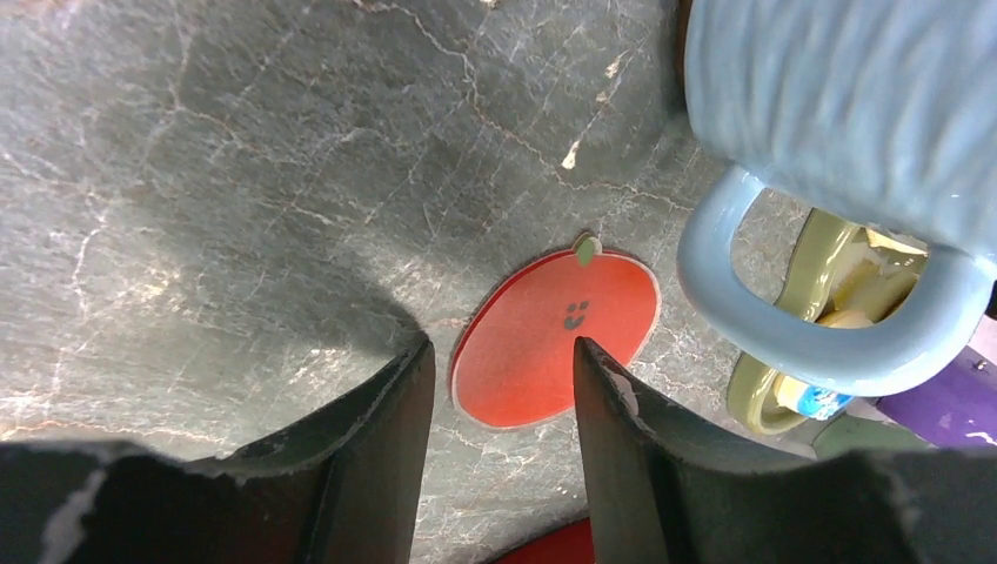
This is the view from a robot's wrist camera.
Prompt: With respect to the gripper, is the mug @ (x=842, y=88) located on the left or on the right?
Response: right

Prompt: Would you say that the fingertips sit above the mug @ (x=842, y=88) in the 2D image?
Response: no

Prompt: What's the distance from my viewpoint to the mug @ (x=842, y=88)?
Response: about 0.092 m

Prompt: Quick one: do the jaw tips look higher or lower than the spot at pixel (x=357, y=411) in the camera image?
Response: higher

